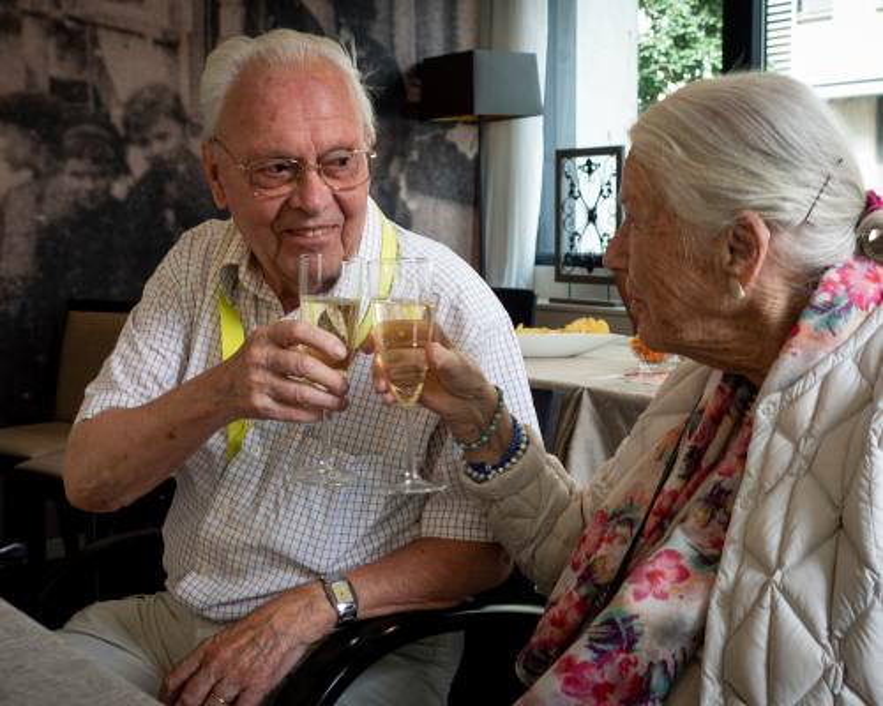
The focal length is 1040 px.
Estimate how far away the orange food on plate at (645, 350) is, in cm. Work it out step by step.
Endpoints: (631, 339), (666, 360)
Actual size: about 11.3 cm
Size in the image = sqrt((666 - 631)^2 + (360 - 339)^2) = 41 px
Distance = focal length * actual size / size in the image = 1040 * 11.3 / 41 = 286.6 cm
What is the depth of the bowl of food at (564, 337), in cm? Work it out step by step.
Endpoints: (519, 344), (610, 332)
Actual size: about 29.0 cm
Size in the image = sqrt((610 - 519)^2 + (344 - 332)^2) = 92 px
Distance = focal length * actual size / size in the image = 1040 * 29.0 / 92 = 327.8 cm
